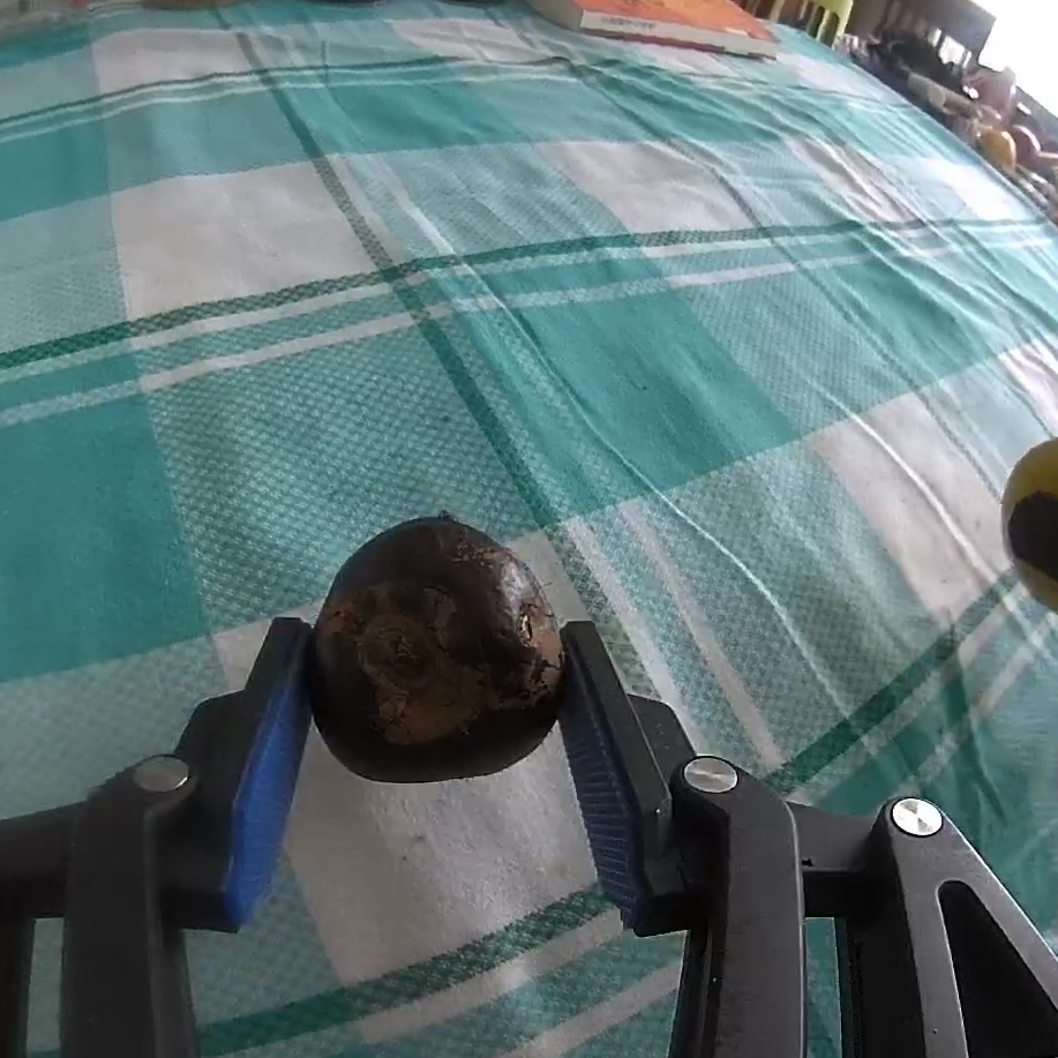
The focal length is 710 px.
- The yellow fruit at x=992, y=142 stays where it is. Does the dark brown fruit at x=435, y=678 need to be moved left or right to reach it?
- Right
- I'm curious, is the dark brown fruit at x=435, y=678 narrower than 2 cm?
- No
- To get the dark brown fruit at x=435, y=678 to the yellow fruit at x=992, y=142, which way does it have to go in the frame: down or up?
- Up
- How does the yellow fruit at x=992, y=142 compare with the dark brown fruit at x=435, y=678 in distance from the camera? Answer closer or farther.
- Farther
